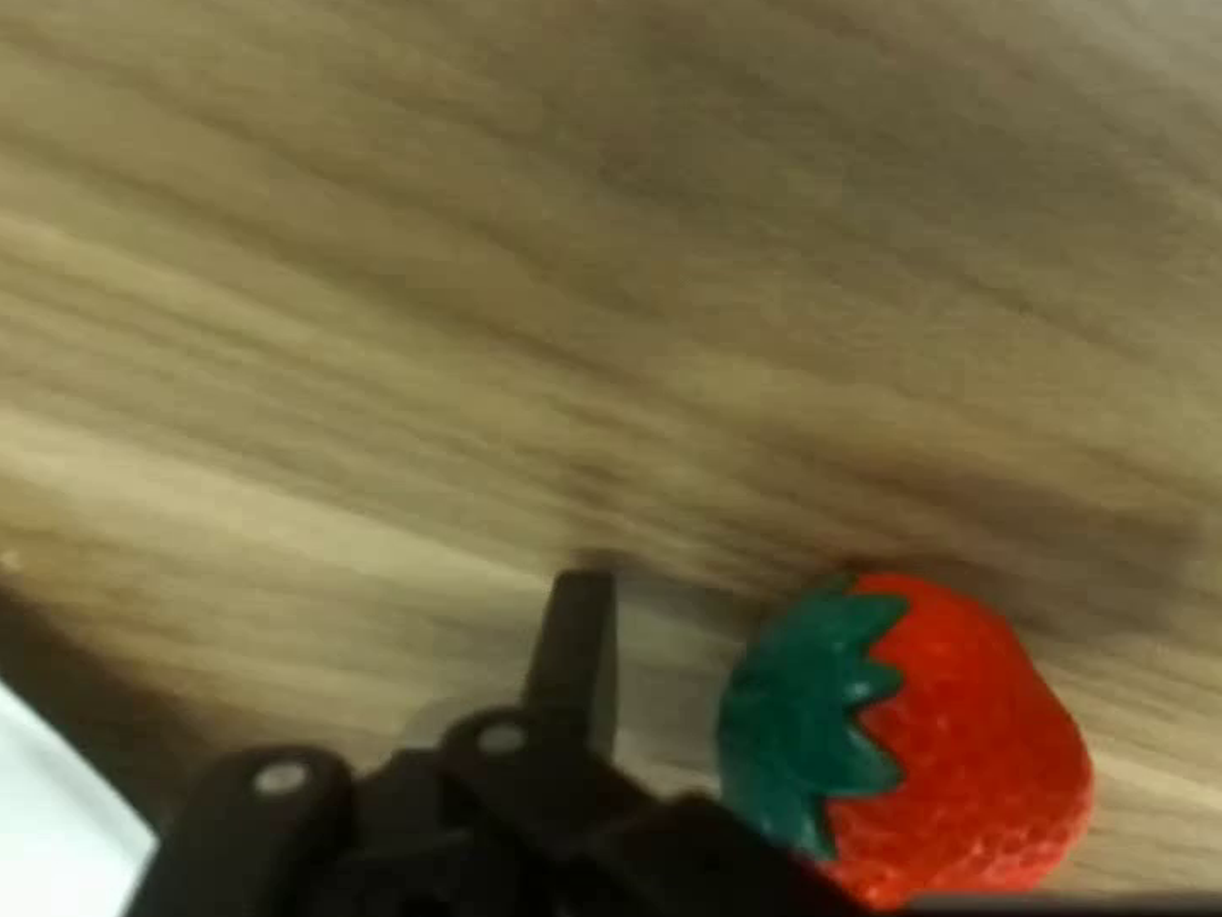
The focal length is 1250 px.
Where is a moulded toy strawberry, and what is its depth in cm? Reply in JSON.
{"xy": [905, 764], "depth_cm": 13.7}
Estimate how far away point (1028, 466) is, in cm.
16.7
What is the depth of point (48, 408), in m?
0.150
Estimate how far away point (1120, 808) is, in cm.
19.9
